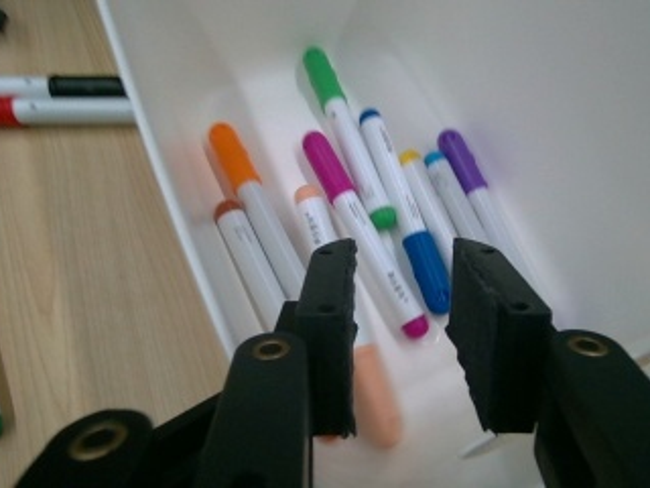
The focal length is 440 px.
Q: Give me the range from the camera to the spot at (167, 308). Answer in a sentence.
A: The camera's distance to the spot at (167, 308) comes out to 24.3cm.
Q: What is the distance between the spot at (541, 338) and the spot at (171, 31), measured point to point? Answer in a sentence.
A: The real-world distance between the spot at (541, 338) and the spot at (171, 31) is approximately 23.5cm.
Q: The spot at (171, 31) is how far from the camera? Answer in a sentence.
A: The depth at the spot at (171, 31) is 23.4cm.
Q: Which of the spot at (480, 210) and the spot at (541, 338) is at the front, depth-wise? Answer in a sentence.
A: In the comparison between the spot at (480, 210) and the spot at (541, 338), the closer to the camera is the spot at (541, 338).
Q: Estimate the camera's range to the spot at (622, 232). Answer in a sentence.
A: The distance from the camera to the spot at (622, 232) is 19.8cm.
